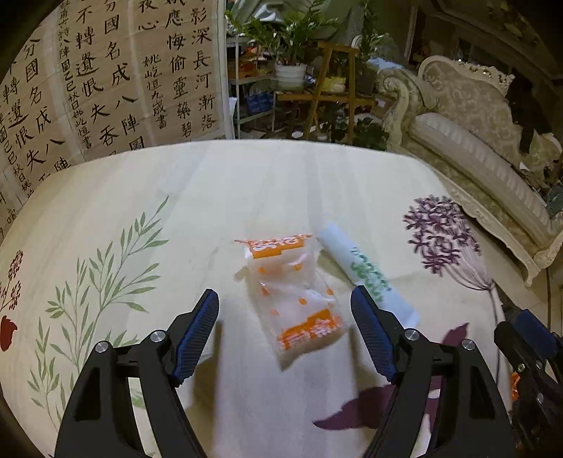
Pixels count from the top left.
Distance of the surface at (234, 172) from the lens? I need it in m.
0.210 m, roughly.
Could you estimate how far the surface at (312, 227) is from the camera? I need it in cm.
Around 16.9 cm.
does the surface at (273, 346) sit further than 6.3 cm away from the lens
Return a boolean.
True
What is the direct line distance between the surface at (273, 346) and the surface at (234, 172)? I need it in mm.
My estimate is 168 mm.
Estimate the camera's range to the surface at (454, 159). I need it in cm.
Roughly 93.8 cm from the viewpoint.
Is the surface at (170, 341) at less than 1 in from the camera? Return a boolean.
False
